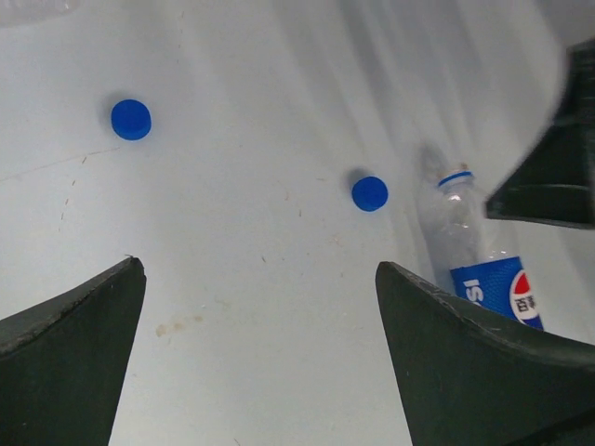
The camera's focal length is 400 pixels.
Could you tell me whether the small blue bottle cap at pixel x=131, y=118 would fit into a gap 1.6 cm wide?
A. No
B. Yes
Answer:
A. No
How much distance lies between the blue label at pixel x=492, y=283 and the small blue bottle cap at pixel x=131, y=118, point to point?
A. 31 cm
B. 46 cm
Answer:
A. 31 cm
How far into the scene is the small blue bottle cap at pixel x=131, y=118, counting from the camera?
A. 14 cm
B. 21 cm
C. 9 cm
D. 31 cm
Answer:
D. 31 cm
